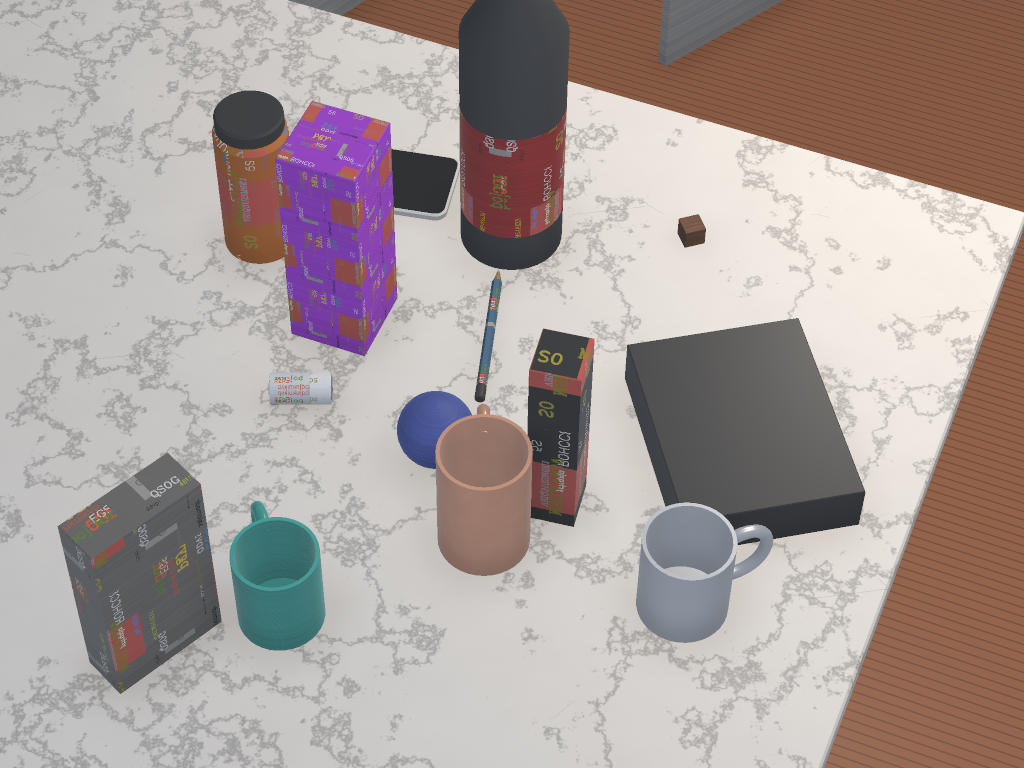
Q1. Which is closest to the camera between the box at x=142, y=572 and the pencil at x=488, y=338?
1) the box
2) the pencil
A1. 1

Q2. Can you tell how far the mug at x=691, y=553 is from the camera?
1) 3.91 m
2) 8.53 m
3) 0.82 m
4) 1.79 m
A2. 4

Q3. Can you tell if the point at x=967, y=185 is closer to the camera than the point at x=654, y=424?
1) No
2) Yes
A3. 1

Q4. In terms of depth, which comes first from the camera: the point at x=732, y=514 or the point at x=985, y=520?
1) the point at x=732, y=514
2) the point at x=985, y=520
A4. 1

Q5. Distance of the point at x=529, y=523 from the lens?
1) 1.15 m
2) 1.80 m
A5. 2

